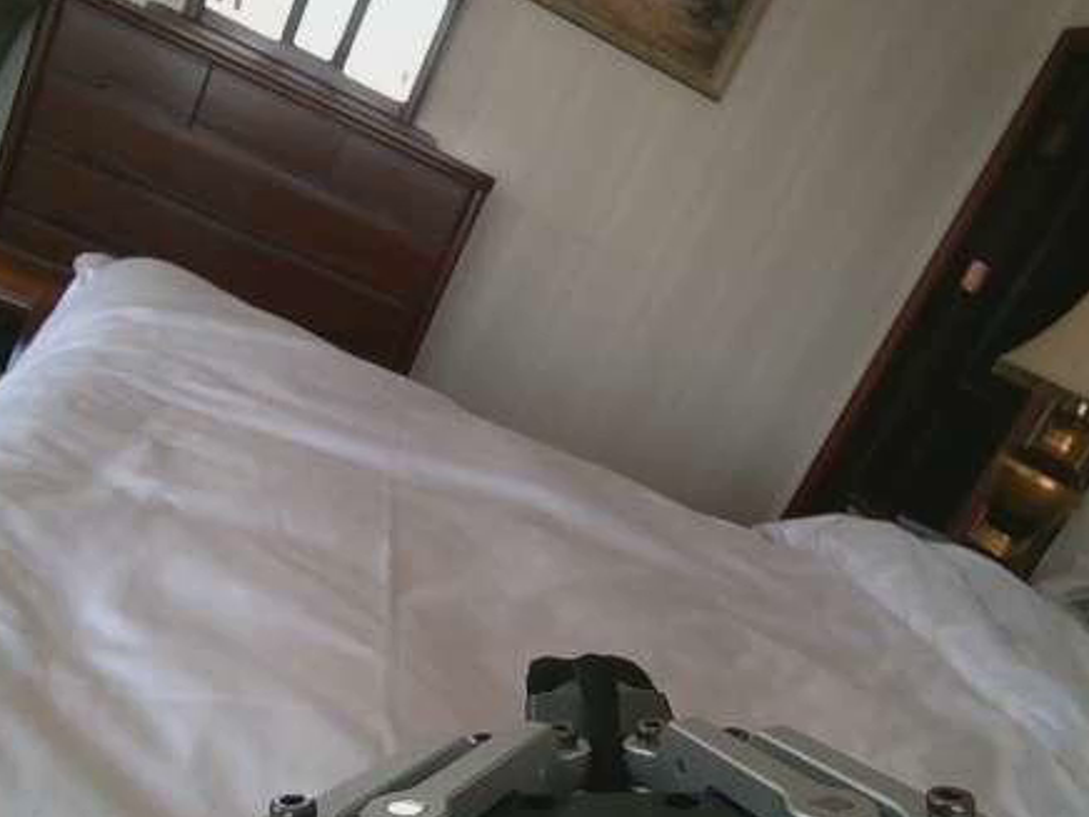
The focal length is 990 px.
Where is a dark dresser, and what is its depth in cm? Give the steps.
Location: (168, 143)
Endpoints: (19, 102), (457, 259)
Size in pixels = sqrt((457 - 19)**2 + (259 - 102)**2) = 465 px
Physical size ~ 111.9 cm
Distance from the camera = focal length * physical size / size in pixels = 990 * 111.9 / 465 = 238.2 cm
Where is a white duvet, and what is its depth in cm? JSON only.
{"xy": [213, 563], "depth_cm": 63.3}
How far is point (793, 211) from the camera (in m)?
3.270
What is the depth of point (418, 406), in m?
1.151
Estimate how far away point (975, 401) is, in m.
3.399
